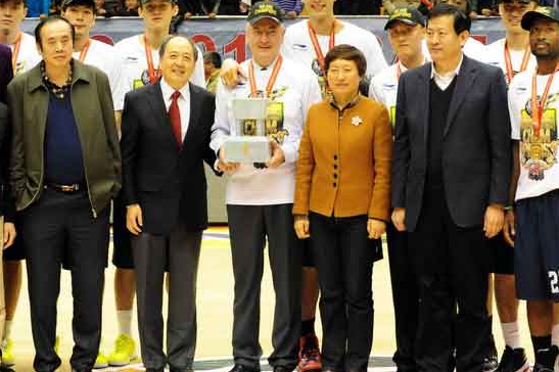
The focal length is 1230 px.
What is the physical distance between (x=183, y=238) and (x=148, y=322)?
0.54 metres

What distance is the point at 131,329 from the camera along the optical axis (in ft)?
26.6

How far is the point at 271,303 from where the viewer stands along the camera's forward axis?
9.44m

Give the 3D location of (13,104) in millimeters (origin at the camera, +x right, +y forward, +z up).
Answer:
(-1556, 7173, 476)

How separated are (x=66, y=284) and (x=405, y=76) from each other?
460cm

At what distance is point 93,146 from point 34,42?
4.12 ft

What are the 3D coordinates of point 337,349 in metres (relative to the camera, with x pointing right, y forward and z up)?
(0.34, 7.12, -0.94)

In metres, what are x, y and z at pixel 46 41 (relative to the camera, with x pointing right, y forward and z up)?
(-1.36, 7.12, 0.84)

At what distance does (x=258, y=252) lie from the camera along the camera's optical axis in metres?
7.31

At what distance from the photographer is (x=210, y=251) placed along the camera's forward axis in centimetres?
1214

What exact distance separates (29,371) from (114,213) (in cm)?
112

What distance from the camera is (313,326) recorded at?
24.7 feet

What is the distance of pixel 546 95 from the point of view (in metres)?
6.63

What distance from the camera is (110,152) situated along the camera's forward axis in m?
7.22

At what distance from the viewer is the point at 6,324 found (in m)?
7.71

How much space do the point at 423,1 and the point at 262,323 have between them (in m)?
8.64

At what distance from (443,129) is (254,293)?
60.4 inches

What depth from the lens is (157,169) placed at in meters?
7.26
